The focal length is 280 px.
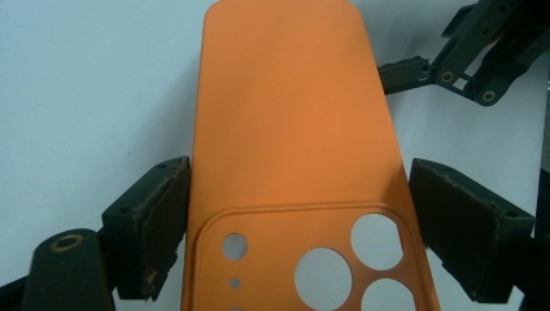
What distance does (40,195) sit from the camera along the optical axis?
16.3 centimetres

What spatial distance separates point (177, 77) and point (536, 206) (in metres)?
0.27

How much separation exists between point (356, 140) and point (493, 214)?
0.139 ft

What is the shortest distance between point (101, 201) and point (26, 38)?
139 millimetres

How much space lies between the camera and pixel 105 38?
0.676 feet

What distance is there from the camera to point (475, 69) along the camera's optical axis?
227 mm

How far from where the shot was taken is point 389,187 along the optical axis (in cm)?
8.7

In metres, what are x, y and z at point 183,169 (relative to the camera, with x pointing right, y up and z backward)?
(-0.028, -0.004, -0.087)

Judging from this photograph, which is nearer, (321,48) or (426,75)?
(321,48)

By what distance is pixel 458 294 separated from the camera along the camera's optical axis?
0.17 m

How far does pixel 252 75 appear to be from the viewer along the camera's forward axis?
0.10 m

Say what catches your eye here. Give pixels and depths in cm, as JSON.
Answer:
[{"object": "case", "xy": [292, 130], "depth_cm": 9.5}]

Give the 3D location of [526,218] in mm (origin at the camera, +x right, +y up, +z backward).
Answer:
(53, -13, -59)

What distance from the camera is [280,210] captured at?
0.08 meters

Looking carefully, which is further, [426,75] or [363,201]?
[426,75]

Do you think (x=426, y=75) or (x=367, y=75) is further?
(x=426, y=75)

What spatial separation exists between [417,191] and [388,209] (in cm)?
1.2

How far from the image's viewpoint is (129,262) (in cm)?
6.4
